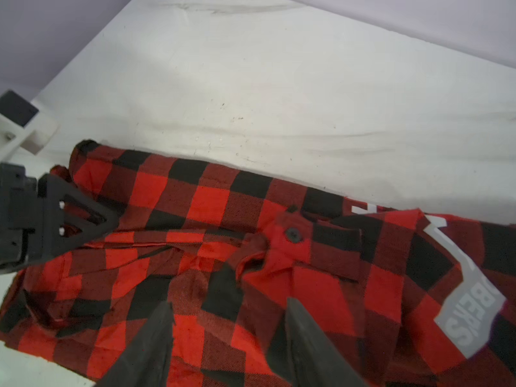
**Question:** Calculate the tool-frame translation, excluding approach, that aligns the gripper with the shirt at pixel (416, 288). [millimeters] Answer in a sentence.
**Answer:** In the tool frame, pointing the fingers straight at the shirt at pixel (416, 288) calls for a shift of 154 millimeters right and 58 millimeters down.

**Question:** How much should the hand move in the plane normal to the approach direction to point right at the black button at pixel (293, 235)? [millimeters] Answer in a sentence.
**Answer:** It's 58 millimeters right and 28 millimeters down in the gripper's frame.

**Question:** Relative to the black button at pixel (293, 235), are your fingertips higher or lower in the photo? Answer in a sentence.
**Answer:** In the photo, the fingertips appear lower than the black button at pixel (293, 235).

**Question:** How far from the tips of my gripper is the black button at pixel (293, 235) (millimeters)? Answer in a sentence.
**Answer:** I'd put it at 106 millimeters.

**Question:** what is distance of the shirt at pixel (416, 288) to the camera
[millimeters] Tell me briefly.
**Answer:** Close to 174 millimeters.

